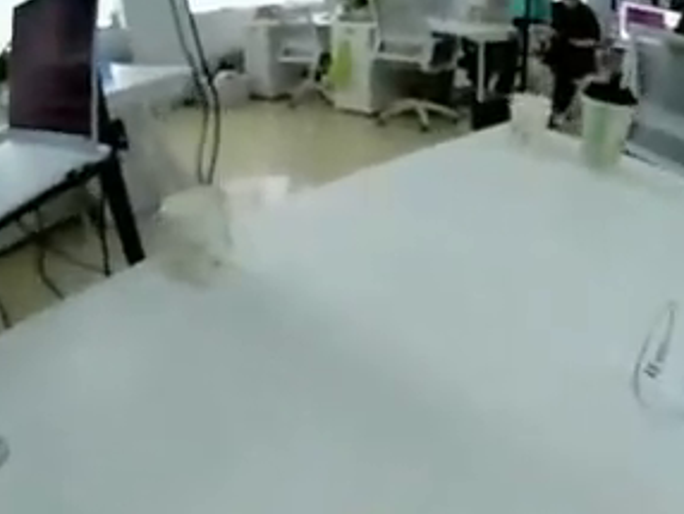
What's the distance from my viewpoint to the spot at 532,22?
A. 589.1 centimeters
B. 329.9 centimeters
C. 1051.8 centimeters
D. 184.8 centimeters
B
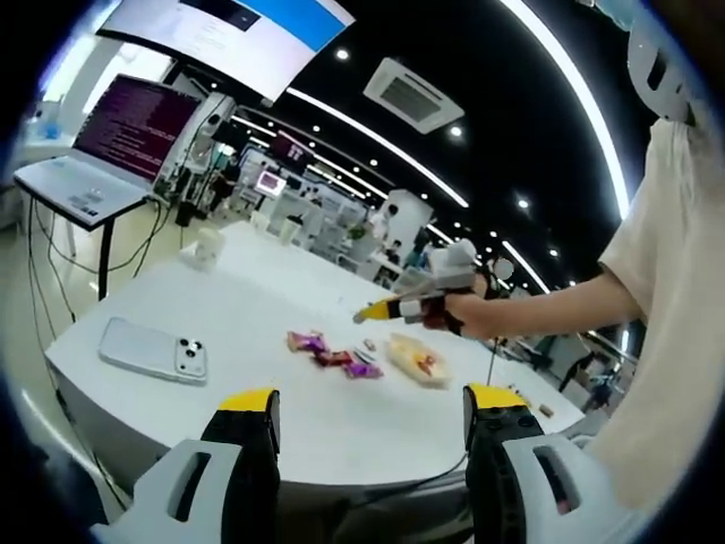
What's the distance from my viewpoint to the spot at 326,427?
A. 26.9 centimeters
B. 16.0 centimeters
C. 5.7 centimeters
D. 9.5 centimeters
A
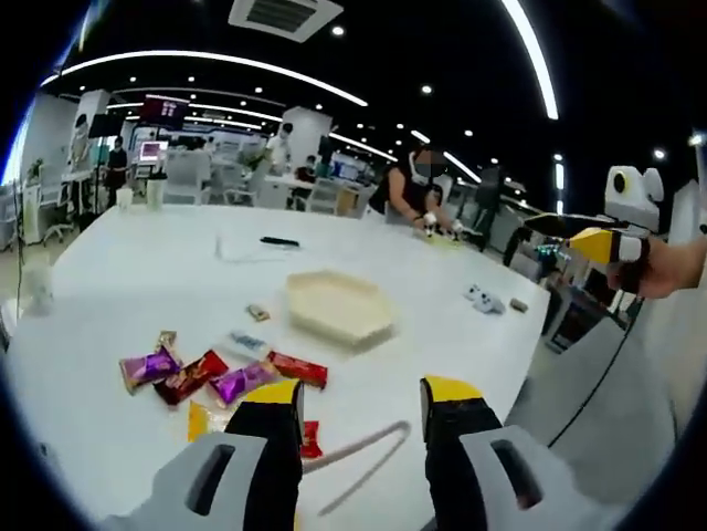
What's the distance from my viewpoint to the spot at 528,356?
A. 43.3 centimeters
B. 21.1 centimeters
A
